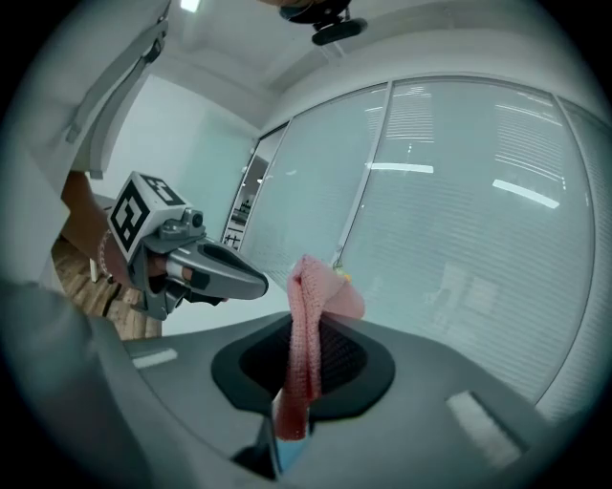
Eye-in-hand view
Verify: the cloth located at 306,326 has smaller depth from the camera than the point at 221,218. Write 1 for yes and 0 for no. 1
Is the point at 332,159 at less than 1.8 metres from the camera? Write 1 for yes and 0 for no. 1
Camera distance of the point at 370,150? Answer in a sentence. From the viewpoint of this photo, the point at 370,150 is 0.642 metres away.
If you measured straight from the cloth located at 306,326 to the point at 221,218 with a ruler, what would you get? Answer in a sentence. The actual distance between the cloth located at 306,326 and the point at 221,218 is close to 2.367 metres.
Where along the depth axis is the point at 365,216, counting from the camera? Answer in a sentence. The camera is separated from the point at 365,216 by 0.613 metres.
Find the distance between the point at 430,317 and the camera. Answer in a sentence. From the lens, the point at 430,317 is about 0.371 metres away.
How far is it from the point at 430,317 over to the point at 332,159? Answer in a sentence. The actual distance between the point at 430,317 and the point at 332,159 is close to 0.922 metres.
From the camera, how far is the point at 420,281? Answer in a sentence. The scene depth at the point at 420,281 is 0.424 metres.
